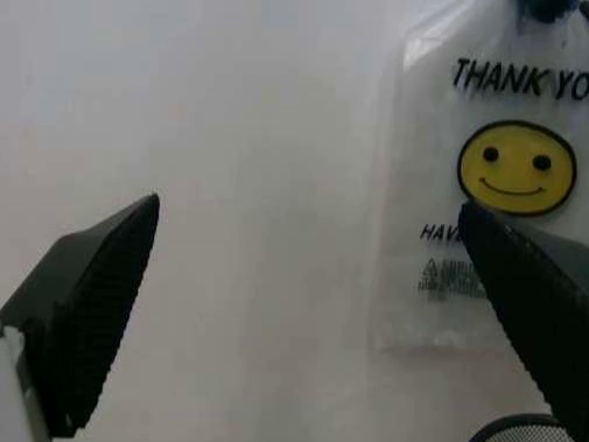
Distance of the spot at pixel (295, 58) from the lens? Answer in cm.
45.6 centimeters.

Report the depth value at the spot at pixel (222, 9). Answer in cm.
44.0 centimeters.

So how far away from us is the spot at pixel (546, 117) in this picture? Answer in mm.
450 millimeters.

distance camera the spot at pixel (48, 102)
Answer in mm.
464 millimeters.

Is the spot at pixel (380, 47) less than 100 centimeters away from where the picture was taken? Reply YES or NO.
YES.

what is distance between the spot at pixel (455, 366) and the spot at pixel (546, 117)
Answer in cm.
28.2 centimeters.

